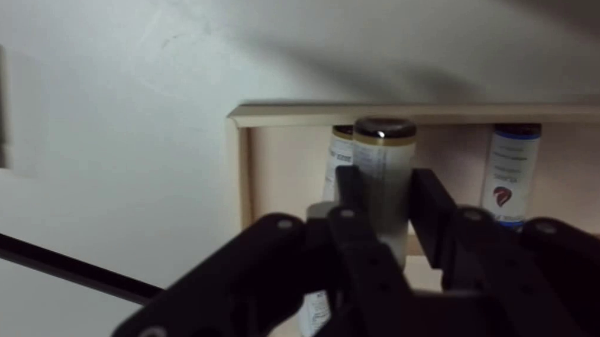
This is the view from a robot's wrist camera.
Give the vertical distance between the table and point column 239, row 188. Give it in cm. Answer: 2.7
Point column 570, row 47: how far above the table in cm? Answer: 0.0
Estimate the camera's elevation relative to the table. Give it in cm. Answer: 25.2
